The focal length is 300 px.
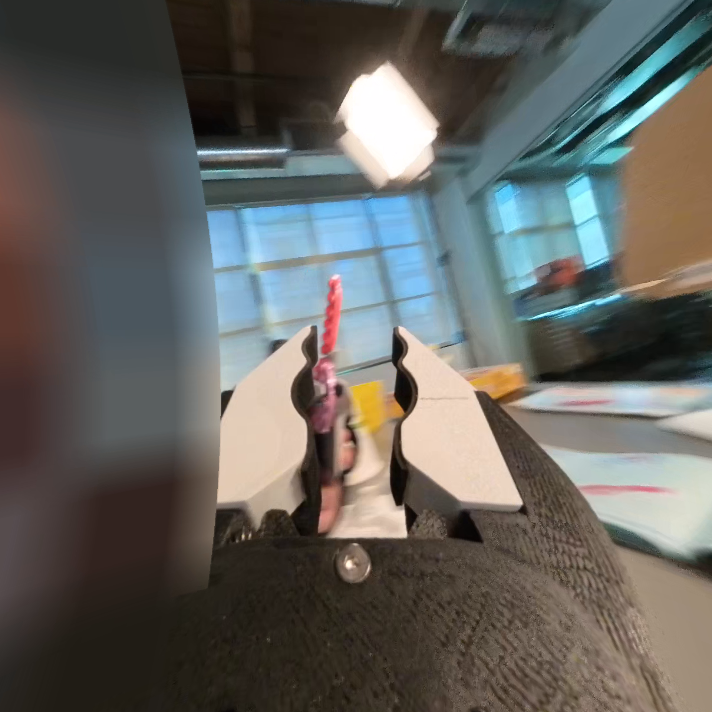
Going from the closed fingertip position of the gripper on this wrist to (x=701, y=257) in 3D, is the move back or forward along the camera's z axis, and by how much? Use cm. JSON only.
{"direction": "forward", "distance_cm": 16.4}

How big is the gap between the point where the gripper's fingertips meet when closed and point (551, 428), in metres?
0.41

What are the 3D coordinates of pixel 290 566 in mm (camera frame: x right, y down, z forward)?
(-11, 35, 50)

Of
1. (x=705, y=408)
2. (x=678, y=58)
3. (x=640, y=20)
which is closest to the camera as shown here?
(x=705, y=408)

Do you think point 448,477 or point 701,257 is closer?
point 448,477

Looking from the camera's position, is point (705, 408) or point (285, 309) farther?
point (285, 309)

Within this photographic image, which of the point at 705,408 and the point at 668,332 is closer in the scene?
the point at 705,408

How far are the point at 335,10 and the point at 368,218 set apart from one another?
70.47 inches

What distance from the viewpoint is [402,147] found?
1.09 m

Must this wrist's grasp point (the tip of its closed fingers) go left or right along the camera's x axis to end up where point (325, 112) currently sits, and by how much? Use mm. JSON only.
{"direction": "left", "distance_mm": 273}

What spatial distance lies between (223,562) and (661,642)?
215 mm

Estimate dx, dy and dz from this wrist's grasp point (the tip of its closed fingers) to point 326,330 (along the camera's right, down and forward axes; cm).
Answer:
(-1.5, 0.0, 0.8)

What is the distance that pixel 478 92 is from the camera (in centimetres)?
299.1

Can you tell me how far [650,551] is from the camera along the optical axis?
19.0 cm

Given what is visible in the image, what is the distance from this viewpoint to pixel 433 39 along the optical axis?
7.840 feet

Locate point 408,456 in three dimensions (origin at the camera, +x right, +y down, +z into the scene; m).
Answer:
(0.013, 0.025, 0.073)

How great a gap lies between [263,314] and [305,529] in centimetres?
318.5

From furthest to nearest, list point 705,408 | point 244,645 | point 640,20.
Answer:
point 640,20
point 705,408
point 244,645

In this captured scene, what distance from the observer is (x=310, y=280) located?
3.37m

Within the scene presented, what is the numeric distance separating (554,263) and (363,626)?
4.64 meters

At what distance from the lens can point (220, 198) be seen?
3.02 m

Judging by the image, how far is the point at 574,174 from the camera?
15.177ft

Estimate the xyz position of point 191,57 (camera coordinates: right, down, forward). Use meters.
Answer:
(-1.143, -2.073, 2.076)

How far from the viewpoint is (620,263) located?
403 millimetres

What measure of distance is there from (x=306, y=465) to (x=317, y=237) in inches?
144.83

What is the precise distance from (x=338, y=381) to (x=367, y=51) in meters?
3.31

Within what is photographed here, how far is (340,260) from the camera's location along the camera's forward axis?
3.50 m
